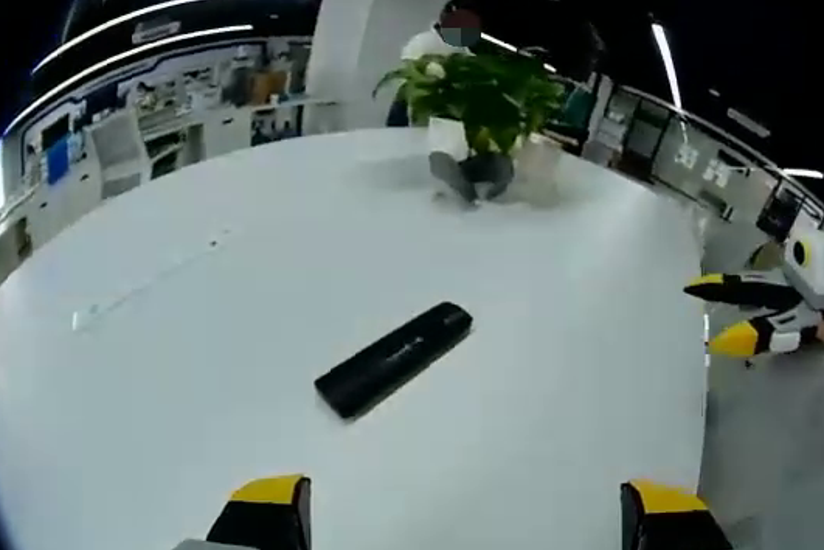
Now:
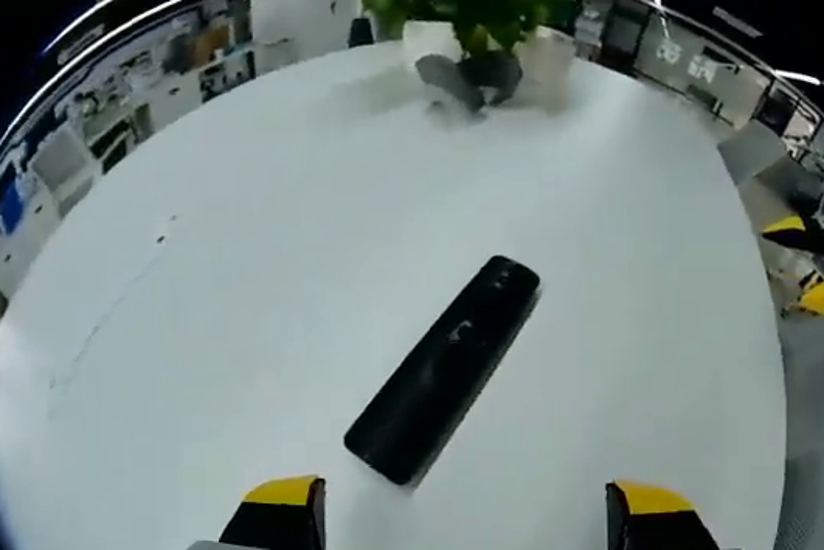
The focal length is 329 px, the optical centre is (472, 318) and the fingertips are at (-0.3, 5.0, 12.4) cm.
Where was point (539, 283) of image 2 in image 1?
[472, 322]
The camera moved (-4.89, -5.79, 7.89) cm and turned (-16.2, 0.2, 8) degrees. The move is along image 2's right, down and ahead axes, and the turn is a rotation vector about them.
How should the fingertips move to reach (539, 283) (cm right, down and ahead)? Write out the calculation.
Same point in image 1: (472, 322)
Lens distortion: small
Without the rotation = (472, 322) rotated by (16.2, -0.2, -8) degrees = (465, 227)
Disparity in x = 465 - 539 = -74 px
Pixels from centre = 465 - 472 = -7 px
Depth = (focal length * move right - pixels from centre * move ahead) / disparity = (329 * (-4.89) - (-7) * 7.89) / (-74) = (-1608.81 - (-55.23)) / (-74) = -1553.58 / (-74) = 21.0 cm
Right of the camera = (x - centre x) * depth / focal length = (539 - 472) * 21.0 / 329 = 4.3 cm
Down from the camera = (y - centre y) * depth / focal length = (283 - 318) * 21.0 / 329 = -2.2 cm
Offset = (right, down, depth) - fingertips = (4.3, -2.2, 21.0) - (-0.3, 5.0, 12.4) = (4.6, -7.2, 8.6) cm
Would the fingertips close on that exact spot? no
